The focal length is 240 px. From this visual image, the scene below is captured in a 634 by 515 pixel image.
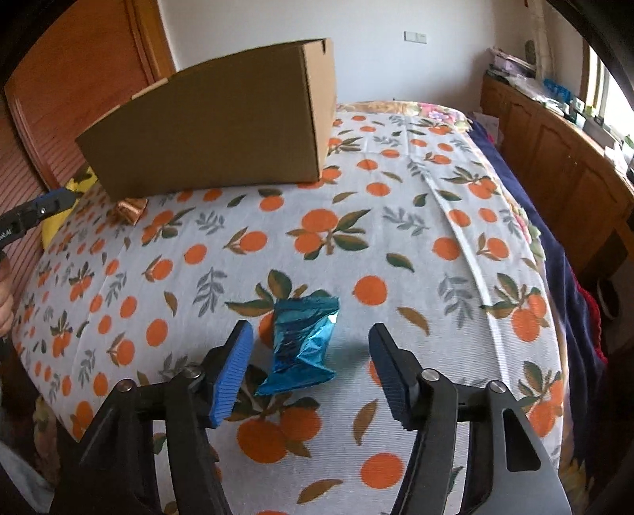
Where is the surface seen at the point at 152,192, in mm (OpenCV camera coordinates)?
(-191, -84, 242)

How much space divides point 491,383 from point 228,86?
0.746 feet

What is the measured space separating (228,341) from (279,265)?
0.08m

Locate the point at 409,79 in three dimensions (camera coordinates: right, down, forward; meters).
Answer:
(0.765, -1.413, 1.373)

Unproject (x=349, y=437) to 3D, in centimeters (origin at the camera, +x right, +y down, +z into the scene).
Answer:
(1.9, 8.5, 9.5)

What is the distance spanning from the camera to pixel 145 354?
13.0 centimetres

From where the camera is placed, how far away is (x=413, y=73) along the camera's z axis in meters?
1.33

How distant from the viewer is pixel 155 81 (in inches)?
29.58

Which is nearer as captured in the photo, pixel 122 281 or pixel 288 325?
pixel 288 325

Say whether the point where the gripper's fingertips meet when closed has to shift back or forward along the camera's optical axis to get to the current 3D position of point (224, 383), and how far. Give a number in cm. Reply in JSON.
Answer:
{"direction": "back", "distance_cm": 5.6}

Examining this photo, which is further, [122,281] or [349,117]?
[349,117]

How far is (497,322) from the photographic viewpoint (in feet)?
0.38

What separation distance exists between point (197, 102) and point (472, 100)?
87.31 inches

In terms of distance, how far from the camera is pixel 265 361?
125 mm

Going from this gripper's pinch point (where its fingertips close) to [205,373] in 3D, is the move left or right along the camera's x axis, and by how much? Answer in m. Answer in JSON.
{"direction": "left", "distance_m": 0.038}

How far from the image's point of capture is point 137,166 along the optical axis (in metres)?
0.21

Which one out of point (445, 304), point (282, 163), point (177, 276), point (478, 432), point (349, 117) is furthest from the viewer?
point (349, 117)

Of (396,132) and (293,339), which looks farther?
(396,132)

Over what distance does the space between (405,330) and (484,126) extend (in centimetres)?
193.4

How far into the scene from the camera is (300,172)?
203mm

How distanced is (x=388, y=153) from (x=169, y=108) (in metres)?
0.22

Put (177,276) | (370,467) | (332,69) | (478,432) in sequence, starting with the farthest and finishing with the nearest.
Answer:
1. (332,69)
2. (177,276)
3. (370,467)
4. (478,432)

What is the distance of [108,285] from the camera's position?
17.1cm

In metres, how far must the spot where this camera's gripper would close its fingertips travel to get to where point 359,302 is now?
0.03

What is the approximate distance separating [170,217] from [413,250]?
221 mm

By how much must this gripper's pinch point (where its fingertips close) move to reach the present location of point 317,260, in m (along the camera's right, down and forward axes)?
(0.004, -0.038, 0.032)

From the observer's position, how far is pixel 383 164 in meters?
0.22
